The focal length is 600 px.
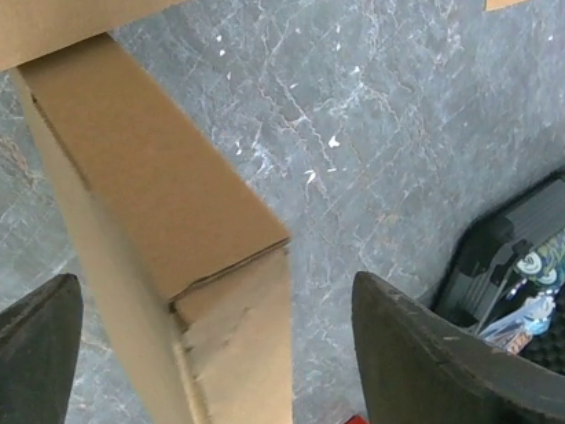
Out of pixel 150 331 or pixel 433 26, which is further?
pixel 433 26

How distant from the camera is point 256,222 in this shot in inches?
4.97

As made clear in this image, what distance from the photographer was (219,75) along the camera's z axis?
0.268 meters

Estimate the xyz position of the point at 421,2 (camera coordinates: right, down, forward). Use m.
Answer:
(0.076, -0.117, 0.341)

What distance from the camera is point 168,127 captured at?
0.479ft

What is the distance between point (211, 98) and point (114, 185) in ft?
0.481

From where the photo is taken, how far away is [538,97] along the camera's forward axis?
53.4 cm

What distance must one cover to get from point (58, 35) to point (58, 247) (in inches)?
4.79

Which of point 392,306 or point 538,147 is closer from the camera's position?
point 392,306

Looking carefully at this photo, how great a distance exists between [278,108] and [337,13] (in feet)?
0.179

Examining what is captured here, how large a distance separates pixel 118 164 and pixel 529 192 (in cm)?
60.7

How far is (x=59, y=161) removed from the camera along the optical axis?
16.3 centimetres

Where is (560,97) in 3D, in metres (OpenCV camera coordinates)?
(0.251, -0.105, 0.568)

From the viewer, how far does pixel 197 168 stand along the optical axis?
0.136 m

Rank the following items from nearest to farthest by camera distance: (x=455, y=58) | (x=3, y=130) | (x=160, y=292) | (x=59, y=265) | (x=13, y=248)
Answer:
(x=160, y=292) → (x=3, y=130) → (x=13, y=248) → (x=59, y=265) → (x=455, y=58)

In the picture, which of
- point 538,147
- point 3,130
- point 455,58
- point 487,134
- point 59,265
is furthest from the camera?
point 538,147

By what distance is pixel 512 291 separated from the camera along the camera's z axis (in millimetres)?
637

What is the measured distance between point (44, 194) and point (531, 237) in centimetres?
49.0

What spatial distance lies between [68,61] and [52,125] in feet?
0.091

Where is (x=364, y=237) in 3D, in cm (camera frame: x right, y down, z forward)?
(6.2, 2.0, 46.6)

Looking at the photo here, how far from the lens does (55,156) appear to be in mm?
166

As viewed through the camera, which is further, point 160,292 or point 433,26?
point 433,26

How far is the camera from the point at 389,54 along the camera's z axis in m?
0.349
